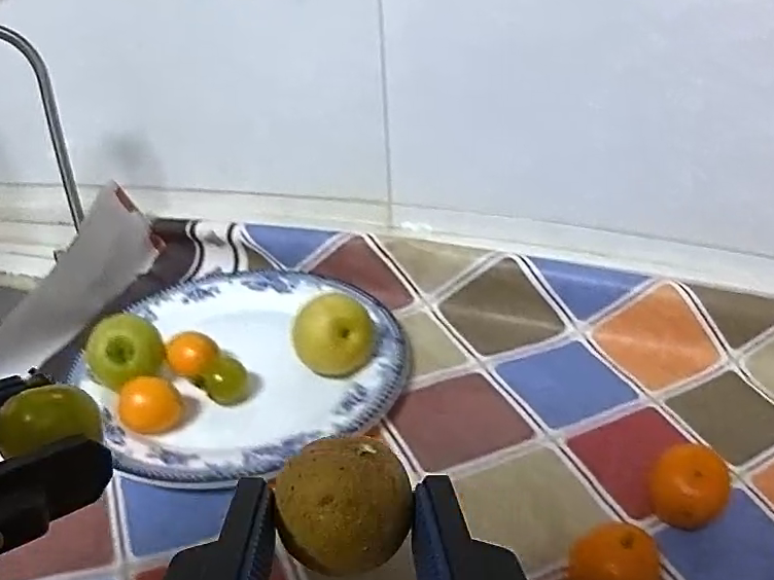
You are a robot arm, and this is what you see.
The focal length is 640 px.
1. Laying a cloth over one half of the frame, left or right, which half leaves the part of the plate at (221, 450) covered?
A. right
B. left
B
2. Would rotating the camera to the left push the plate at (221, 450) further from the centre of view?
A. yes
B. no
B
